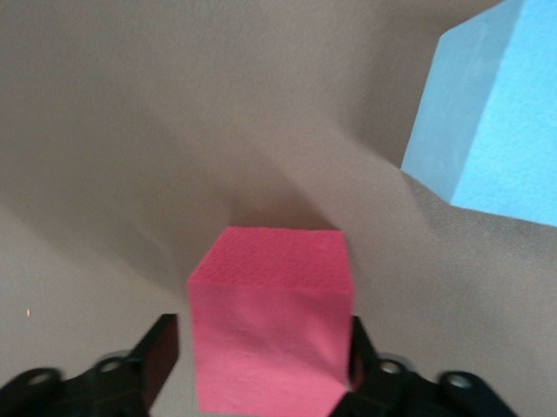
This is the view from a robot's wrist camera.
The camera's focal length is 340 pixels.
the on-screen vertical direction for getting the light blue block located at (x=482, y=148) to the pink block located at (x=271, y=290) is down
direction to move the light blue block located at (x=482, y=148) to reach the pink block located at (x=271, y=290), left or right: left
